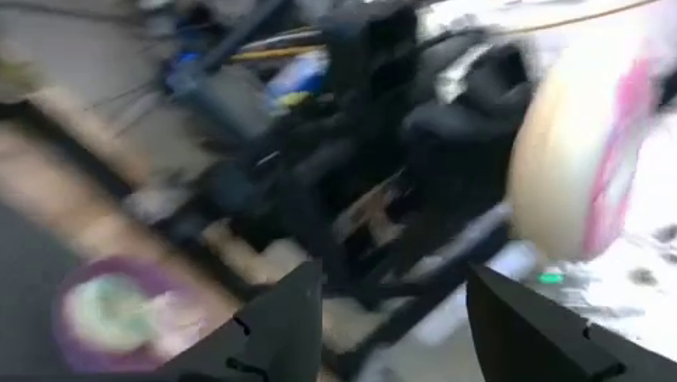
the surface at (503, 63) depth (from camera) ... 26.4 cm
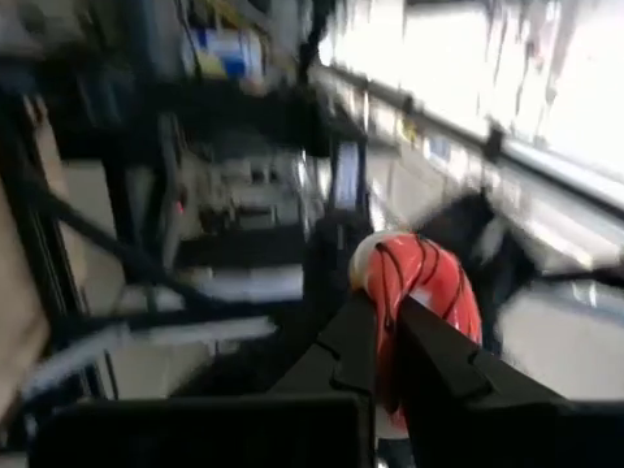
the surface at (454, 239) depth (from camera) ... 22.1 cm
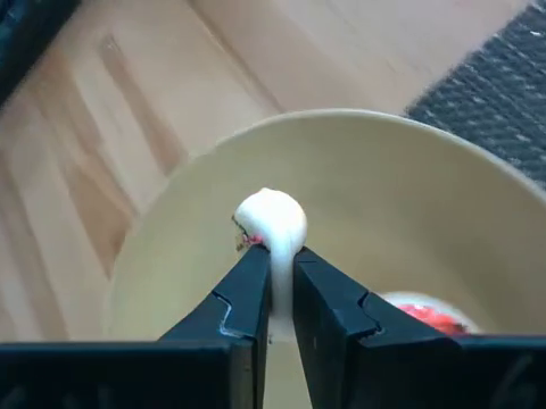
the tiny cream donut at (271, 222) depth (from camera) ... 10.2 cm
